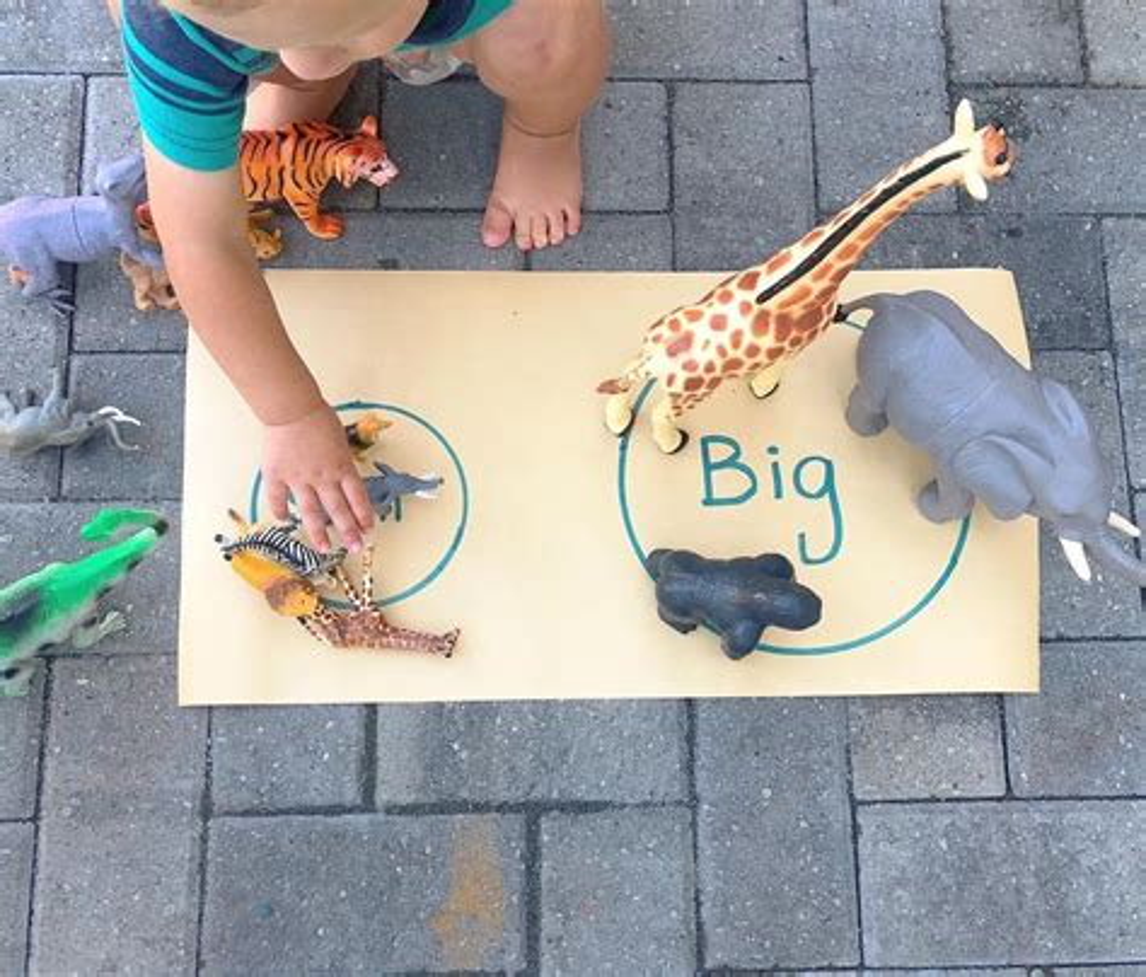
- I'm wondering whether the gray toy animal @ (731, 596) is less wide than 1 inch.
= no
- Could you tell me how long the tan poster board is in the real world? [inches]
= 22.6
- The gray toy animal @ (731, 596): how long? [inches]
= 4.1
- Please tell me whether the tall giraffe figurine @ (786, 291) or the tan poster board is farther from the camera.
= tan poster board
